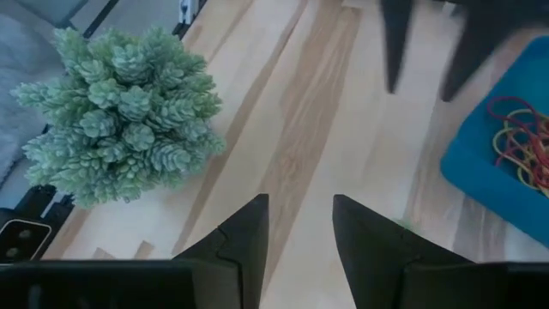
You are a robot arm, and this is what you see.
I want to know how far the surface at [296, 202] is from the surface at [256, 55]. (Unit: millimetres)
Around 190 millimetres.

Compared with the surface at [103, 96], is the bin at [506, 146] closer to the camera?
No.

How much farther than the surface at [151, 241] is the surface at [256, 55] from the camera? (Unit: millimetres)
Around 68 millimetres.

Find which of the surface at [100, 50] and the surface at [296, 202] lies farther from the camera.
The surface at [296, 202].

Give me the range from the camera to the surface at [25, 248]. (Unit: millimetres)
Around 269 millimetres.

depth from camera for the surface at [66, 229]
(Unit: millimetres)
Around 295 millimetres.

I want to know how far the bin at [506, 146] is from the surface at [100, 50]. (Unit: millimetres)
Around 340 millimetres.

